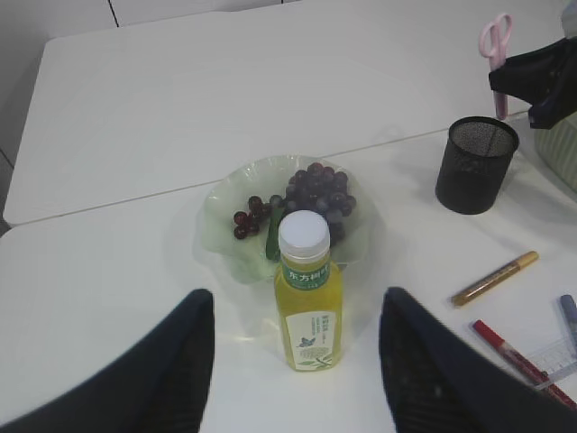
Q: Measure the width of the bottle at (307, 279) from the image. Roughly is fine. Reply in plain English.
A: Looks like 0.06 metres.
